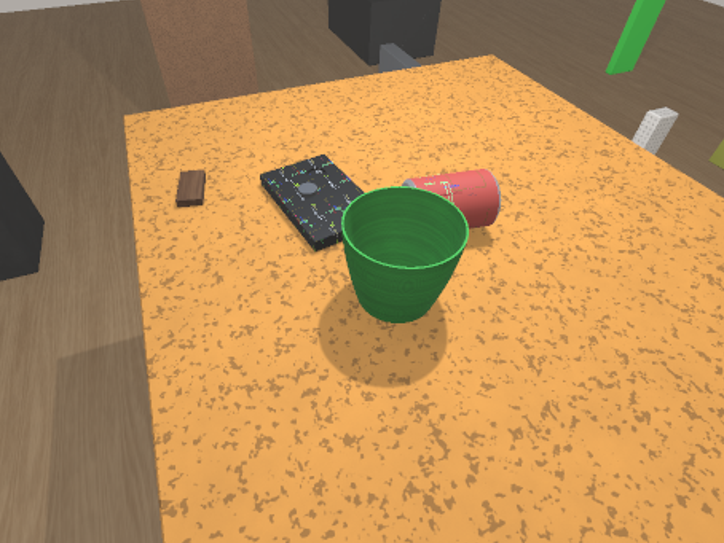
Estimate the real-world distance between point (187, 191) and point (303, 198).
Around 16.9 centimetres.
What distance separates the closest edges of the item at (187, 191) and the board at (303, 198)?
Around 8.3 centimetres.
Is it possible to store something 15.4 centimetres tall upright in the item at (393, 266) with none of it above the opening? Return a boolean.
False
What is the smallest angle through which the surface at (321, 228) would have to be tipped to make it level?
Around 1°.
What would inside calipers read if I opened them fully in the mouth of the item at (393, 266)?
Around 12.0 centimetres.
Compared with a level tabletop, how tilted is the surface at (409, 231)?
Around 79°.
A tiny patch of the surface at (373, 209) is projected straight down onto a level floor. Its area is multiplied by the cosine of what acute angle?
Around 84°.
